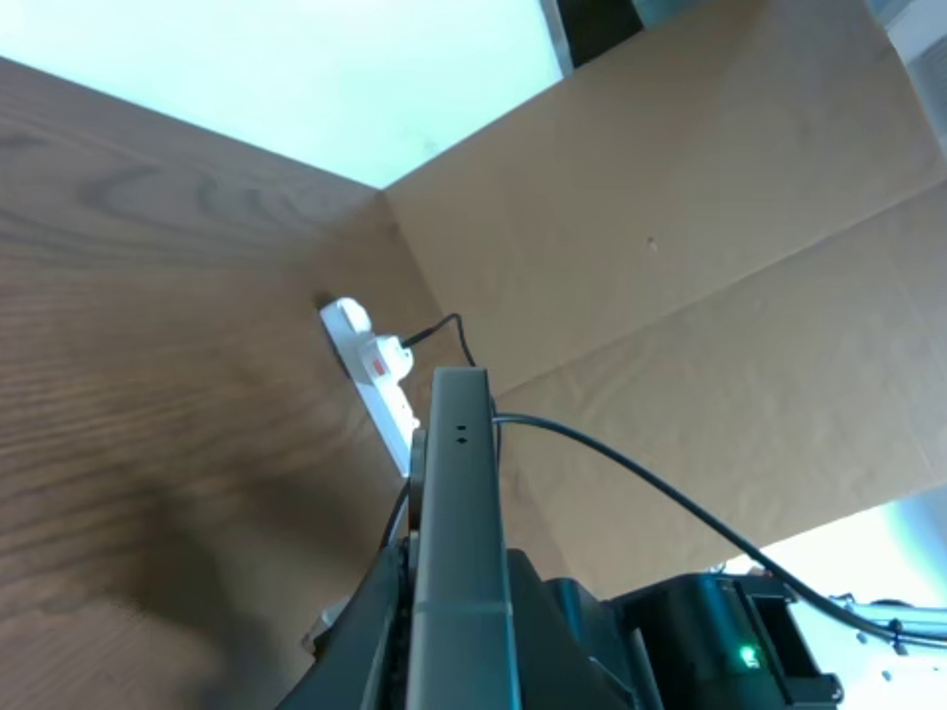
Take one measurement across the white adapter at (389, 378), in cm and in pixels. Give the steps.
Actual span ≈ 6.5 cm
Edge pixels: (361, 393), (413, 366)
Apparent span = √((413 − 361)² + (393 − 366)²) = 59 px
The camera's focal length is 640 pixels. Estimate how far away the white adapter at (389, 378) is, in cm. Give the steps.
Distance = focal length × actual span / apparent span = 640 × 6.5 / 59 = 70.5 cm
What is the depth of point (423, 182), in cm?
110.9
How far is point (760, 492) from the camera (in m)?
1.018
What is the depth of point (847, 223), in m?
0.949
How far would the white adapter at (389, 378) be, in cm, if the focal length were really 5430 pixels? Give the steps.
Distance = focal length × actual span / apparent span = 5430 × 6.5 / 59 = 598.2 cm
